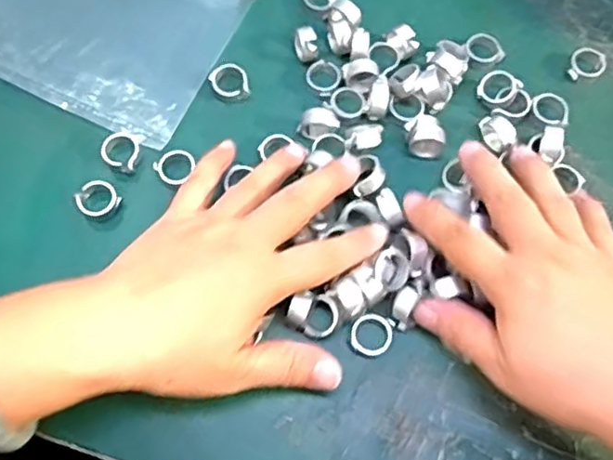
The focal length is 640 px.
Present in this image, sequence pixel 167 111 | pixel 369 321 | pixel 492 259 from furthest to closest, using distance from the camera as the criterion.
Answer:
pixel 167 111
pixel 369 321
pixel 492 259

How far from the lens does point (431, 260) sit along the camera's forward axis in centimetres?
33.2

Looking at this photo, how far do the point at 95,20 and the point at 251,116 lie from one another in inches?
4.61

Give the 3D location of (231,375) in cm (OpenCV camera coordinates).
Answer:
(-3.4, 6.7, 29.2)

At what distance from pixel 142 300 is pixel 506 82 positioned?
0.244m

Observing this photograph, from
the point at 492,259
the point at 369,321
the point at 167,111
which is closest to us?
the point at 492,259

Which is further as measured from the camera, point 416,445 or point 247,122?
point 247,122

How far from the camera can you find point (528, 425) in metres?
0.324

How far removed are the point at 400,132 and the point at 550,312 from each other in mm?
145

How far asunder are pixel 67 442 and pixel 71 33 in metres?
0.241

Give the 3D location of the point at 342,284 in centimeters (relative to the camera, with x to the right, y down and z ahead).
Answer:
(1.8, 2.7, 31.9)

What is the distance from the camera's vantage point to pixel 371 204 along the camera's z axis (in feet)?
1.126

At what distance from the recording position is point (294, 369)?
0.302m

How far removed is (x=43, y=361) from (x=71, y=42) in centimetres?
21.6

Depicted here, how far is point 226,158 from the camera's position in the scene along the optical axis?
348 mm

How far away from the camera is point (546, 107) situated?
381mm

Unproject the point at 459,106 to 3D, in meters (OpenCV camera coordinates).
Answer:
(0.092, -0.074, 0.383)

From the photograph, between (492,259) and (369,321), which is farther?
(369,321)

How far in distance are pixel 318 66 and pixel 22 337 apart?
22.5cm

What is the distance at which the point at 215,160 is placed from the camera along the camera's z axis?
34.4cm

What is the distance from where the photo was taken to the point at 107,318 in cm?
27.3

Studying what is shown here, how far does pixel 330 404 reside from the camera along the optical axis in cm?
32.3
